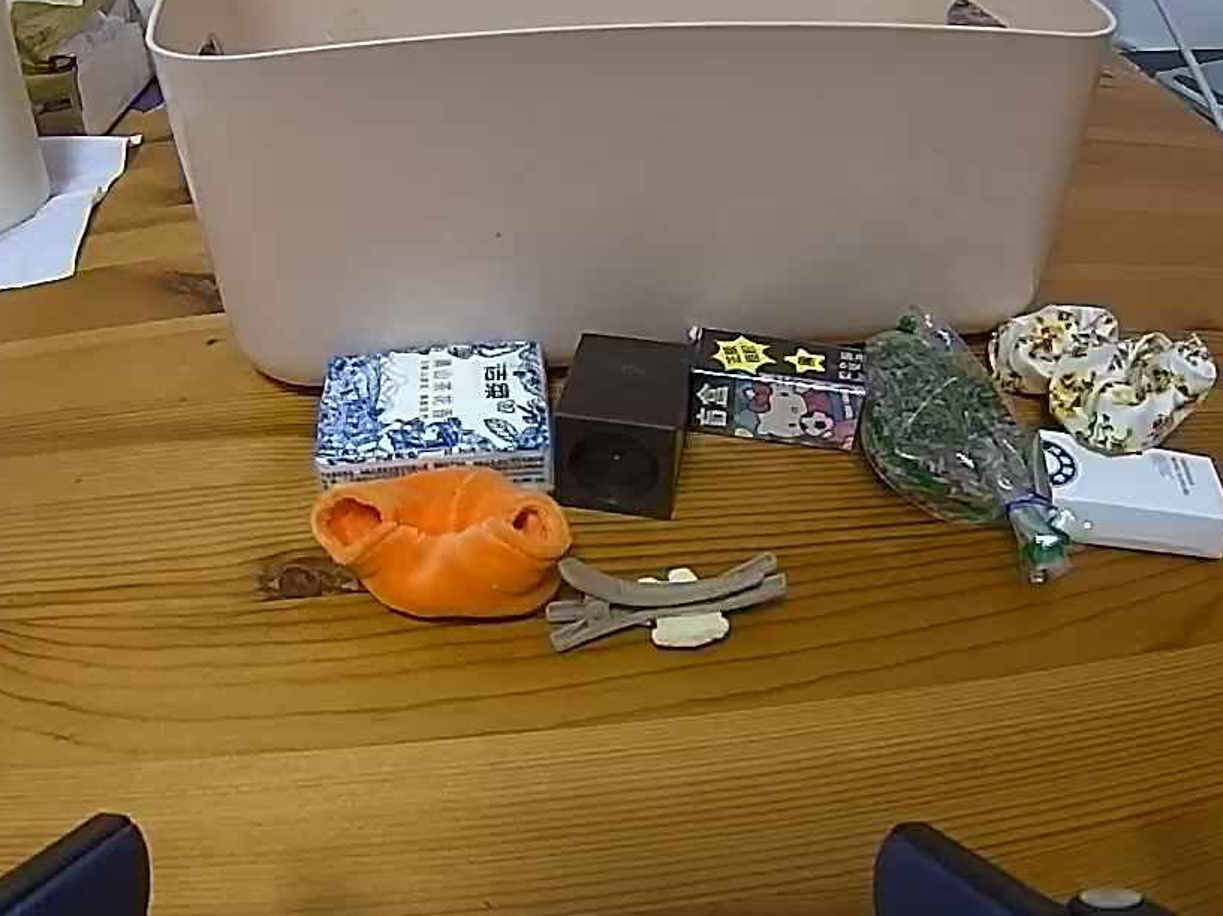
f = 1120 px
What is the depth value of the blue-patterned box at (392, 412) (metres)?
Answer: The depth is 0.305m.
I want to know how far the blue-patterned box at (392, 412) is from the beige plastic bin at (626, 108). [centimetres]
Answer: The distance is about 10.4cm.
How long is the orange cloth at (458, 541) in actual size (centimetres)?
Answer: Somewhere around 6.2cm.
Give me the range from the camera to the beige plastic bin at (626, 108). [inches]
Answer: About 10.7in from the camera.
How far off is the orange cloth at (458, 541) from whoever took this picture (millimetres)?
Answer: The depth is 267mm.
